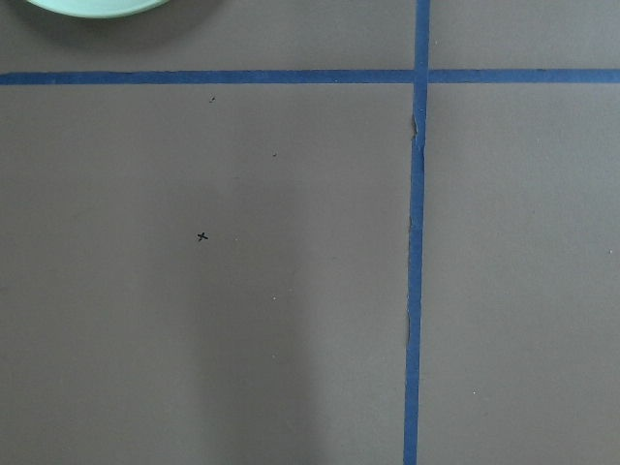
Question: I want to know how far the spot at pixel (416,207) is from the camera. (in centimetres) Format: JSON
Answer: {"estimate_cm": 34.4}

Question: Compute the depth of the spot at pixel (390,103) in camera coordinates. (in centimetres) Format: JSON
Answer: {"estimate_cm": 34.1}

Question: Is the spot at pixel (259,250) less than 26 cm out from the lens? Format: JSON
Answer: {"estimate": false}

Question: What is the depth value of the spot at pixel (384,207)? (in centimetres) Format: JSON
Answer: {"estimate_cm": 34.5}

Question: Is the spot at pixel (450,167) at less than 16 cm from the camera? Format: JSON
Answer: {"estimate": false}

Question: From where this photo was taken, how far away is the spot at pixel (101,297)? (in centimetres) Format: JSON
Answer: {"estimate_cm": 36.4}

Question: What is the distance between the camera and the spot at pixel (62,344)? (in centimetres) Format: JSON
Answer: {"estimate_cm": 36.7}

